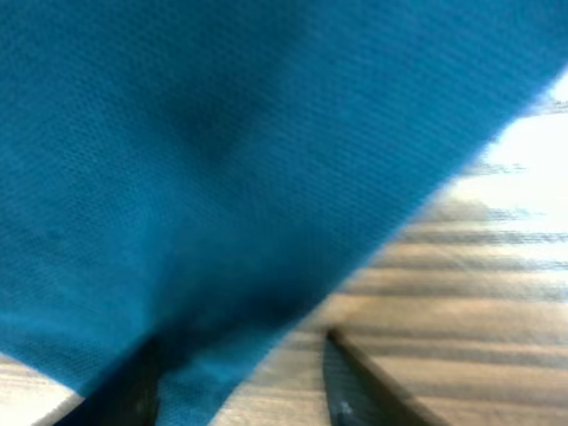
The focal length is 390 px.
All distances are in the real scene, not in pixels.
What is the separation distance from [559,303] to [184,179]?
77 mm

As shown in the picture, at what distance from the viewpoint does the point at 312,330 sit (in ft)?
0.31

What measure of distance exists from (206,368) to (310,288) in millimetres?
43

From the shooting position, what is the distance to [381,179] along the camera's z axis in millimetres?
64

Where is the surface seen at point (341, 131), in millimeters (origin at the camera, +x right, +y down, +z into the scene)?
(9, -12, 60)

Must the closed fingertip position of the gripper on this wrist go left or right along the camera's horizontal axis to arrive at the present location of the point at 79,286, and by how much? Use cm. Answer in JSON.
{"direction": "left", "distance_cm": 3.9}

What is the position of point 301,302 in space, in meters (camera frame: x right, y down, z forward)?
(0.004, 0.020, 0.085)

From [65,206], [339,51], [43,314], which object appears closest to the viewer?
[339,51]

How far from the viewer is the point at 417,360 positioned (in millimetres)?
96

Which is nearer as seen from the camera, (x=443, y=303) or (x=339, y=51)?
(x=339, y=51)

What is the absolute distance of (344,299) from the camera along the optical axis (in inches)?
3.43

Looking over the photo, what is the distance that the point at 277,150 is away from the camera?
6.2 cm

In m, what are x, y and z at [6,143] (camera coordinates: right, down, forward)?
(-0.050, -0.013, 0.065)

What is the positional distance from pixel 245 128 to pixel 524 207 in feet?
0.16

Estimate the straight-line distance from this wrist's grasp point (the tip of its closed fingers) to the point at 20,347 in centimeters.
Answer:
7.1

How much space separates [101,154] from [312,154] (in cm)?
3.7

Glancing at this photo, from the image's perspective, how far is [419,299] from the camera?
8.4 cm

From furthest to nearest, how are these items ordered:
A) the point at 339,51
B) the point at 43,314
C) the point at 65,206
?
1. the point at 43,314
2. the point at 65,206
3. the point at 339,51

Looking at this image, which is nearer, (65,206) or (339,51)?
(339,51)

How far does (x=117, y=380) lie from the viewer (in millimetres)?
65

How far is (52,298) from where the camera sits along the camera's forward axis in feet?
0.29

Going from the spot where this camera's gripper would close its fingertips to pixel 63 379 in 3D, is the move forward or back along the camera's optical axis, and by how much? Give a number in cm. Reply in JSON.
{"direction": "forward", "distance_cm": 2.1}

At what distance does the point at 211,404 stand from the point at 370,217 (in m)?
0.08

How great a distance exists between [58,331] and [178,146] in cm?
7.1

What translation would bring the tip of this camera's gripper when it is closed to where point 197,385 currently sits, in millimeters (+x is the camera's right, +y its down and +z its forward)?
(-16, 15, 14)

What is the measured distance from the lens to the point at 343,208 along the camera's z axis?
68 millimetres
